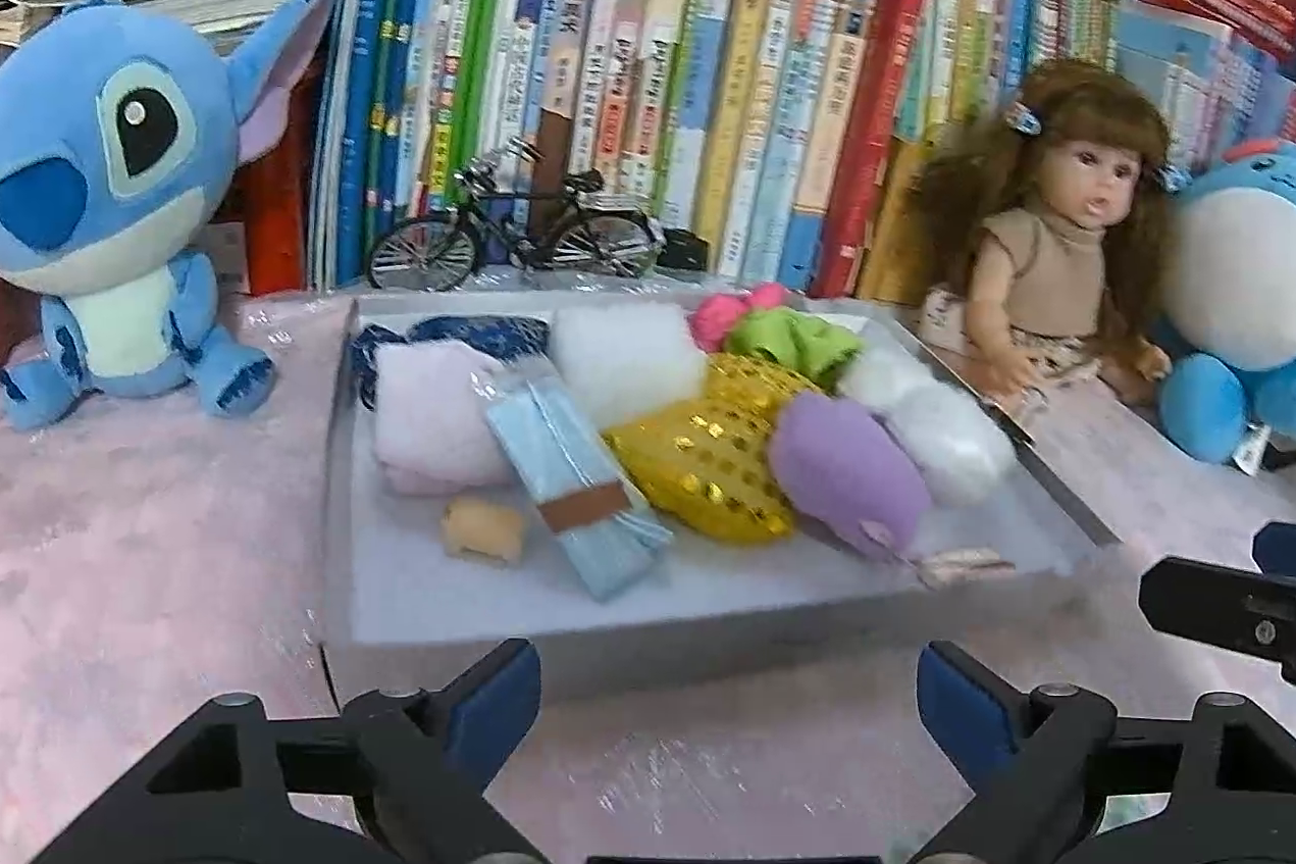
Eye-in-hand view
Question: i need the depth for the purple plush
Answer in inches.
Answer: Its depth is about 11.2 inches.

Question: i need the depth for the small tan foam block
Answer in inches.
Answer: Its depth is about 10.2 inches.

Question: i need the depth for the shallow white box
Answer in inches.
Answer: Its depth is about 9.2 inches.

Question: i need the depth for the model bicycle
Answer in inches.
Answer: Its depth is about 17.5 inches.

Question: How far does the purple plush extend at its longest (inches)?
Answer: I'd say 2.6 inches.

